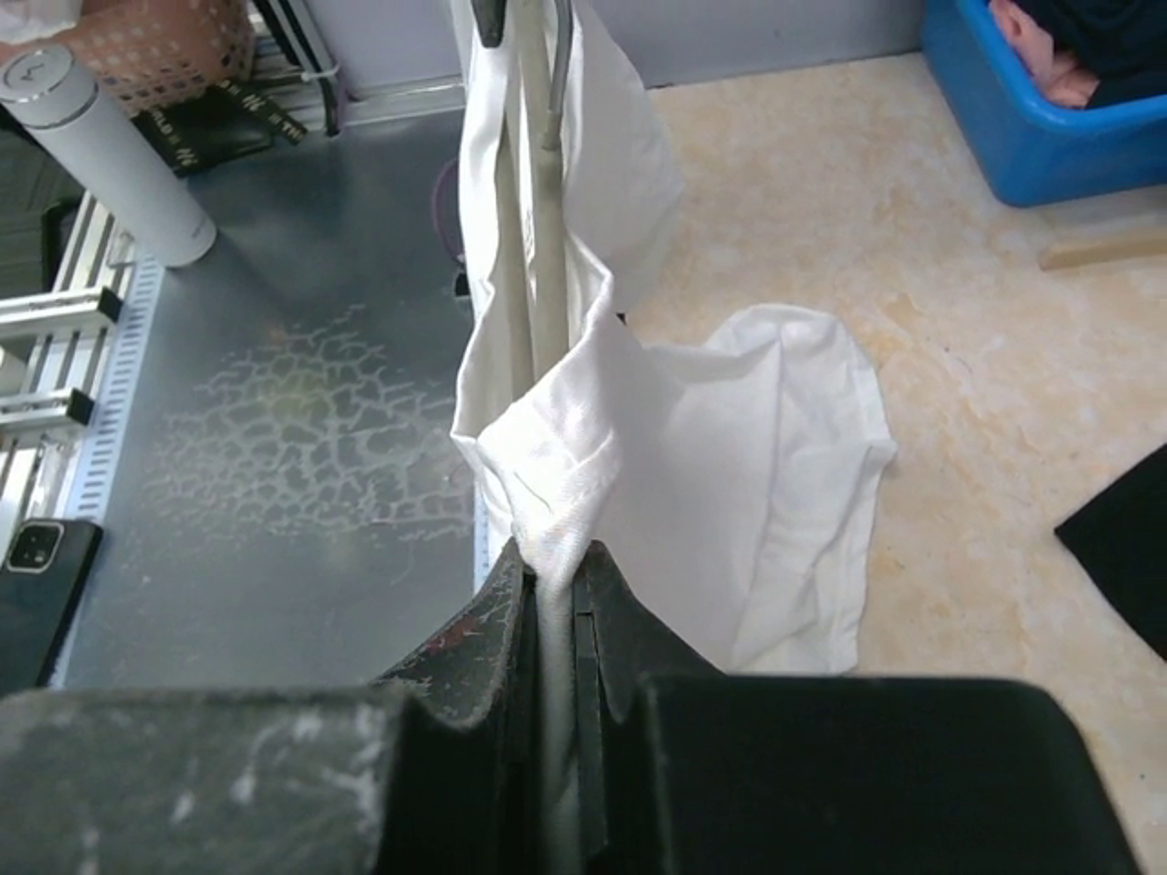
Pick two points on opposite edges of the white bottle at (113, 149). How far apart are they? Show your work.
Actual size ≈ 7.3 cm
Edges: (78, 183), (136, 128)
Size in pixels = √((136 - 78)² + (183 - 128)²) = 80 px
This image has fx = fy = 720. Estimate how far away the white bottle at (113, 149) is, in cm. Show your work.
Depth = focal length · actual size / size in pixels = 720 · 7.3 / 80 = 65.7 cm
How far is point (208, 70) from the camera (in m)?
0.797
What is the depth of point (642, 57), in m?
0.802
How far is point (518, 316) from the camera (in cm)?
17.2
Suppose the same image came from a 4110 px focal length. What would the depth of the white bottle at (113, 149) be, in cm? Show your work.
Depth = focal length · actual size / size in pixels = 4110 · 7.3 / 80 = 375.0 cm
